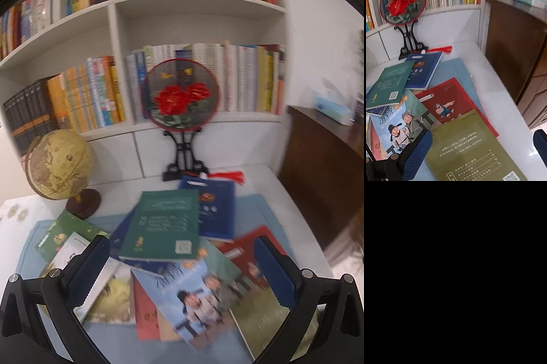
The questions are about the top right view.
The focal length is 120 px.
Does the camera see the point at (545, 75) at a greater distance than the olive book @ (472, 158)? yes
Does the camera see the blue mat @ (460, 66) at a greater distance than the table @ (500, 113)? yes
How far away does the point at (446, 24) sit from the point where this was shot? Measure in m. 0.498 m
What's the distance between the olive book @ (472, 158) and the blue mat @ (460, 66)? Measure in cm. 31.4 cm
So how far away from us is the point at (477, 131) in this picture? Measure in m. 0.269 m
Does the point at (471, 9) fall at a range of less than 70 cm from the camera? yes
